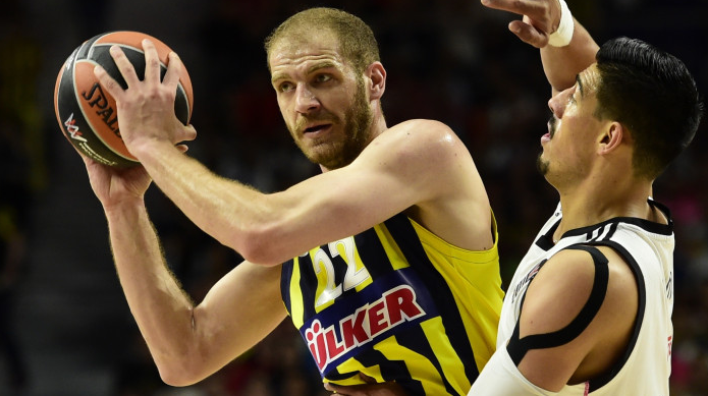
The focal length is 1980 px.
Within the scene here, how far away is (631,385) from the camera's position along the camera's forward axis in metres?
5.67

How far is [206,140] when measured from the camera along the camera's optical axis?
75.6 feet

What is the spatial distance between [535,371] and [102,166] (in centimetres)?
269

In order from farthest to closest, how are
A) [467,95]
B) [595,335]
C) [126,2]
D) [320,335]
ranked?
[126,2] > [467,95] > [320,335] > [595,335]

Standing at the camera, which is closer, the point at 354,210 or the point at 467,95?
the point at 354,210

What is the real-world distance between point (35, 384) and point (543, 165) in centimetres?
1497

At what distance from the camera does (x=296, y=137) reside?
741cm

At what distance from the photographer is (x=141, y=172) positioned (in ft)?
25.4

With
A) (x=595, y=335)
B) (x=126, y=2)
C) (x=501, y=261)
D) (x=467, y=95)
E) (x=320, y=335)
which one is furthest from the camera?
(x=126, y=2)

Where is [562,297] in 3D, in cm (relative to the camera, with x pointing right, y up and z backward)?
(58, -28, -545)

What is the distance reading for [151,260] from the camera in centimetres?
783

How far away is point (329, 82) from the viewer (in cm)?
733

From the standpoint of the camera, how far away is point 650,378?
5.78 metres

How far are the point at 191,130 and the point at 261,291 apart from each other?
135 cm

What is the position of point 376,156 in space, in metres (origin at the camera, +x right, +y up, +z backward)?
(0.07, 0.14, -6.55)

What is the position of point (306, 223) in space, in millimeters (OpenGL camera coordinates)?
(-147, -78, -6086)

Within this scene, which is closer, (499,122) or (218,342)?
(218,342)

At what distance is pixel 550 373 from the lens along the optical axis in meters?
5.45

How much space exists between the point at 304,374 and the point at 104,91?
10843 mm

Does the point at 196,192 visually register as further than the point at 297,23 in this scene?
No

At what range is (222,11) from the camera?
84.9 feet

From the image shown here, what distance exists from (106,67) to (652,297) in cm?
219

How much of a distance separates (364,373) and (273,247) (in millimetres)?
1000
